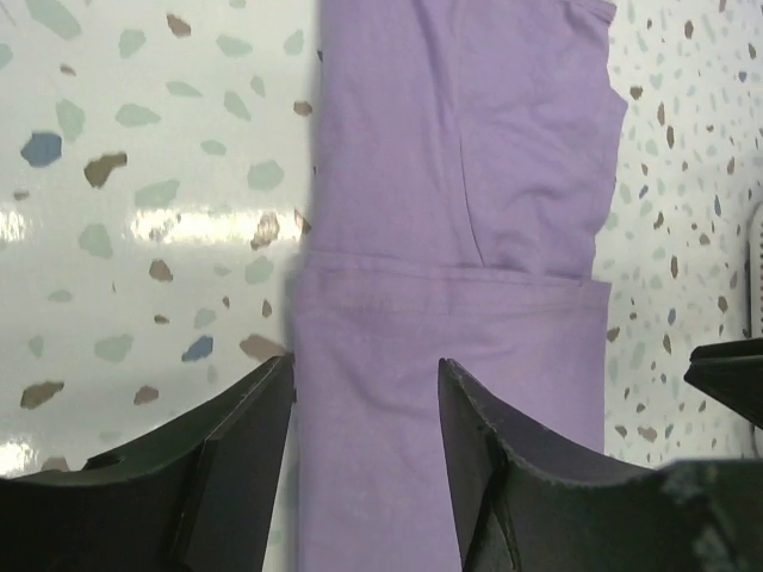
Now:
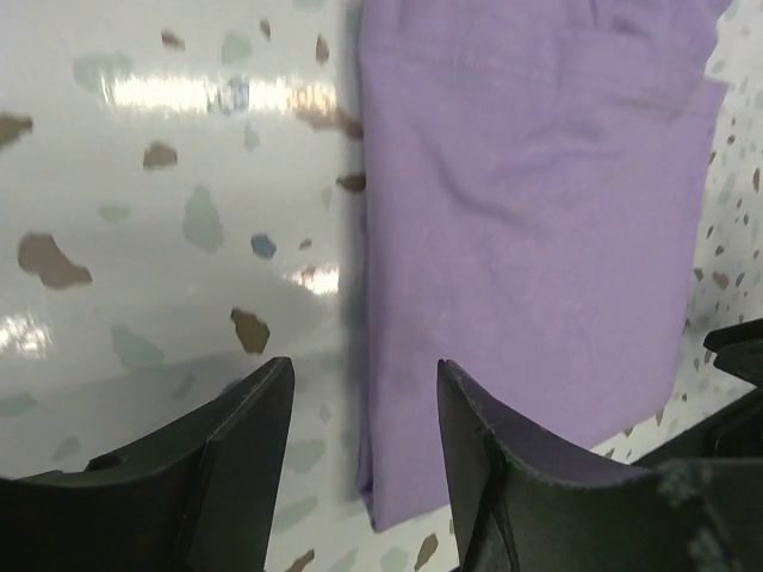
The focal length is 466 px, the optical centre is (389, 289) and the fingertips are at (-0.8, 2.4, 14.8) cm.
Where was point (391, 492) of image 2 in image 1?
out of view
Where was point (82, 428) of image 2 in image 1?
out of view
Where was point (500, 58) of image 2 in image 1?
[400, 301]
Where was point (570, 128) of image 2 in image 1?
[465, 339]
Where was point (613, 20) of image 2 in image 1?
[497, 257]
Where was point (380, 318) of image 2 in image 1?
[307, 502]
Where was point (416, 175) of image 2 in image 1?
[335, 391]
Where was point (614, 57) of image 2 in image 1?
[497, 286]
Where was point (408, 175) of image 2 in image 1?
[328, 392]
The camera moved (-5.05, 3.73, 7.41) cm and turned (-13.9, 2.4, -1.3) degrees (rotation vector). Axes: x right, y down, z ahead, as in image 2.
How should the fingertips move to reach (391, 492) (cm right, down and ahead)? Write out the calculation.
Match in image 1: out of view, so can't triangulate
Estimated depth ≈ 19.3 cm
Right of the camera = (x - centre x) × depth / focal length = (391 - 389) × 19.3 / 466 = 0.1 cm
Down from the camera = (y - centre y) × depth / focal length = (492 - 289) × 19.3 / 466 = 8.4 cm
Offset = (right, down, depth) - fingertips = (0.1, 8.4, 19.3) - (-0.8, 2.4, 14.8) = (0.9, 6.0, 4.5) cm
Would closing now pinch that exact spot? no
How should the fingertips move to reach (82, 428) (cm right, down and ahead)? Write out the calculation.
Match in image 1: out of view, so can't triangulate
Estimated depth ≈ 14.4 cm
Right of the camera = (x - centre x) × depth / focal length = (82 - 389) × 14.4 / 466 = -9.5 cm
Down from the camera = (y - centre y) × depth / focal length = (428 - 289) × 14.4 / 466 = 4.3 cm
Offset = (right, down, depth) - fingertips = (-9.5, 4.3, 14.4) - (-0.8, 2.4, 14.8) = (-8.7, 1.9, -0.4) cm
Would closing now pinch that exact spot? no
